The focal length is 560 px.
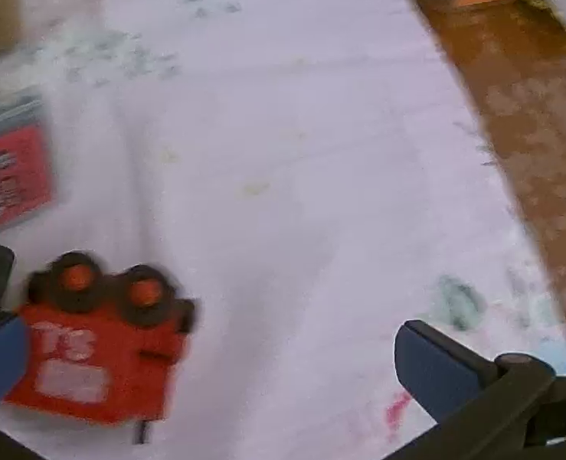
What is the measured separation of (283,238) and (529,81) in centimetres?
18.6

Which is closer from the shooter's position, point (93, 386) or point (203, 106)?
point (93, 386)

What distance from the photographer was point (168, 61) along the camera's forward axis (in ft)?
0.759

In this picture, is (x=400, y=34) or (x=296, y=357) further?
(x=400, y=34)

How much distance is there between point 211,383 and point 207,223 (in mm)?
58

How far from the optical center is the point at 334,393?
0.191 metres

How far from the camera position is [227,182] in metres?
0.214

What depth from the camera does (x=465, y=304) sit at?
220 millimetres

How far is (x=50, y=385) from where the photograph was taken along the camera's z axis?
142 millimetres

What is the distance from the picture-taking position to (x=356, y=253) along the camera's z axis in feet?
0.708

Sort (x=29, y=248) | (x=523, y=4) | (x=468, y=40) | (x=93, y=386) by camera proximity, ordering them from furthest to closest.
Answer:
1. (x=523, y=4)
2. (x=468, y=40)
3. (x=29, y=248)
4. (x=93, y=386)

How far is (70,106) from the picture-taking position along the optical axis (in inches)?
8.26

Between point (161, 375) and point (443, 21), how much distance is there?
24.3 centimetres

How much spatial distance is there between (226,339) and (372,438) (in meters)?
0.062

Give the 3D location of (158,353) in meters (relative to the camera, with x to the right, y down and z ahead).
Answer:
(-0.035, 0.035, 0.156)

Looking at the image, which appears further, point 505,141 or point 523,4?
point 523,4

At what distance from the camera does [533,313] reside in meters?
0.227

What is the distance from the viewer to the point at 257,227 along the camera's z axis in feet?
0.688

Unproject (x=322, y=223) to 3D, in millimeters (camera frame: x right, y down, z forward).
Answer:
(15, -2, 218)

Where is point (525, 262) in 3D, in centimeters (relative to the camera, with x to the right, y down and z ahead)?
(10.8, 1.5, 23.8)

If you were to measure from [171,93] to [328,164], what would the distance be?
0.230 ft

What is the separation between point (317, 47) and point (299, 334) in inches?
5.38

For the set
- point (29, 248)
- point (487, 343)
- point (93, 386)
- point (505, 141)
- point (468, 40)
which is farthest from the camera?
point (468, 40)
